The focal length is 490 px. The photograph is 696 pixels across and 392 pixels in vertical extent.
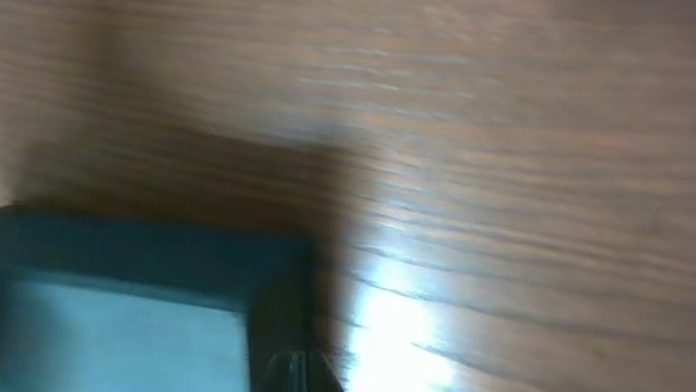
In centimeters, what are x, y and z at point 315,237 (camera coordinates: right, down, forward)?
(-1.7, 2.0, 24.0)

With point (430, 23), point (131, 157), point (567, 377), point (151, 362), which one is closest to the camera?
point (151, 362)

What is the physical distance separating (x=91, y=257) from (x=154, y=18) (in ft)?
0.39

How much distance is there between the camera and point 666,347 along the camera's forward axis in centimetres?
21.5

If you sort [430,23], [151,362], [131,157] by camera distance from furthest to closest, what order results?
[131,157], [430,23], [151,362]

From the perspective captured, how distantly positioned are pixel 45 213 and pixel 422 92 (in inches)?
8.90

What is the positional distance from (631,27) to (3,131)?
0.32 meters

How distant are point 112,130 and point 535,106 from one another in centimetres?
20.8

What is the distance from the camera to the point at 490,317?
23.0cm

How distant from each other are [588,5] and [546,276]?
109 millimetres

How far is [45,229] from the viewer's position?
9.52 inches

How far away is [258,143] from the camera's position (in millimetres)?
236

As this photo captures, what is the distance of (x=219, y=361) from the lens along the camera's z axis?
17.1 cm

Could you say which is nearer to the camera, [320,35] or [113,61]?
[320,35]

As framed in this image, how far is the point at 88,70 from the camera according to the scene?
9.80 inches

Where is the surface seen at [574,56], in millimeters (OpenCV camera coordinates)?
(86, -53, 199)

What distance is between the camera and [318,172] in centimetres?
23.3

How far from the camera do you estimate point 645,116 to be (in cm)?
19.8

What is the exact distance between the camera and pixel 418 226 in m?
0.23

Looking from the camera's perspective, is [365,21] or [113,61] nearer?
[365,21]

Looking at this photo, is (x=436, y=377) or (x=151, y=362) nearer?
(x=151, y=362)

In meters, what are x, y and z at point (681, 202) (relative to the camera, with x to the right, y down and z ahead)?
(0.128, 0.003, 0.202)

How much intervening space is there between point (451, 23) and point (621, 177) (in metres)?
0.09
